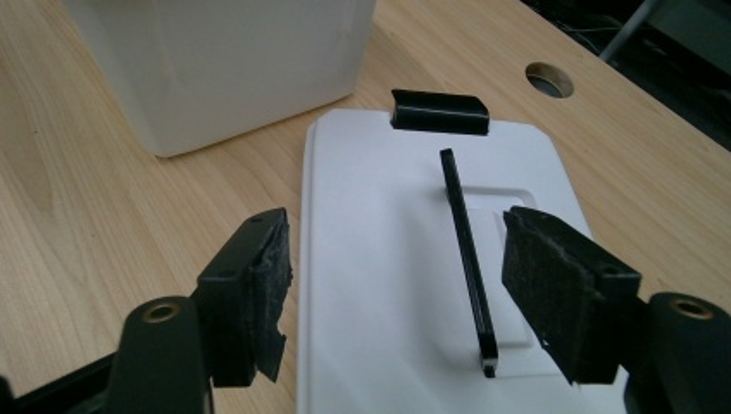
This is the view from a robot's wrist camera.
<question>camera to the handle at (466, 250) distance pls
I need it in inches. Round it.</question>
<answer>That's 7 inches.</answer>
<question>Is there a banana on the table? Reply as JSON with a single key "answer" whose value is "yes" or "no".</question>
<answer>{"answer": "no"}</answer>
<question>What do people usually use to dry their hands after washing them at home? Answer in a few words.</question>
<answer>A hand towel</answer>
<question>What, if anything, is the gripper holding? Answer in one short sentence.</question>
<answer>The gripper isn't holding anything; its jaws are open.</answer>
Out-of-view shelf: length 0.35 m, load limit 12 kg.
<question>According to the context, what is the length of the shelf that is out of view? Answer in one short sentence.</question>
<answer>The shelf is 0.35 m long.</answer>
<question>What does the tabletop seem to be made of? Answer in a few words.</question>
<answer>Light-coloured wood</answer>
